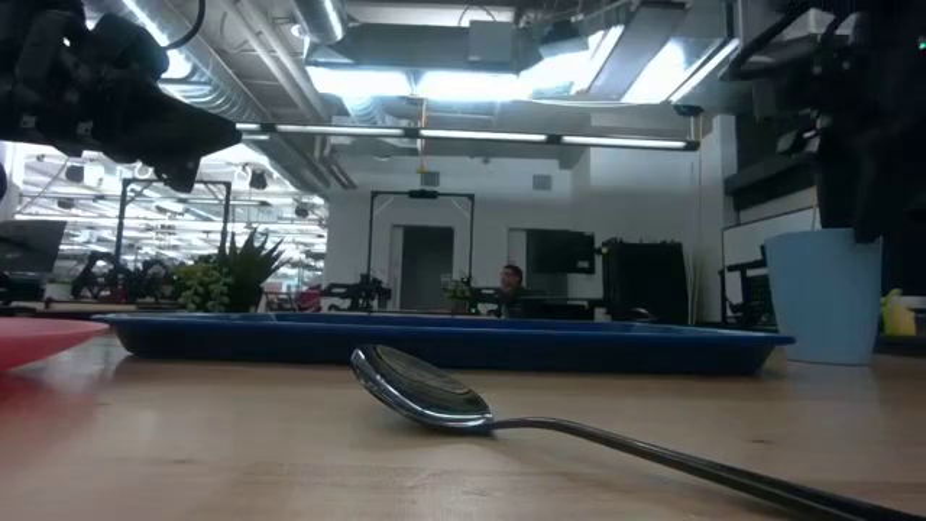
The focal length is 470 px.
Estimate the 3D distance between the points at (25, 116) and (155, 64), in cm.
10.6
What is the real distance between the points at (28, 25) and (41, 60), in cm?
12.6
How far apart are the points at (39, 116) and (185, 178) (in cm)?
12.3
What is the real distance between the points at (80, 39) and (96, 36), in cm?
1.6
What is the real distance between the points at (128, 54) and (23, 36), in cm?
7.2
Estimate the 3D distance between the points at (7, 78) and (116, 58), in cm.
7.6
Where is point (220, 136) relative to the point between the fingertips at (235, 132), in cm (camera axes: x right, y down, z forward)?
-0.8, 0.6, -0.7
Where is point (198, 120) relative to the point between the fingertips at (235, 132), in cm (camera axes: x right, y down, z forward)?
-2.1, -0.5, -1.6
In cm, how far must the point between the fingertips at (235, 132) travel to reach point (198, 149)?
3.4
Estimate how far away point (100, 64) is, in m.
0.37
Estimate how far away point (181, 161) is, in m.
0.40
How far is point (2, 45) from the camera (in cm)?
37.1
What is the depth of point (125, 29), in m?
0.38
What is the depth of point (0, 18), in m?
0.36
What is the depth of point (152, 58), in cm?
41.1
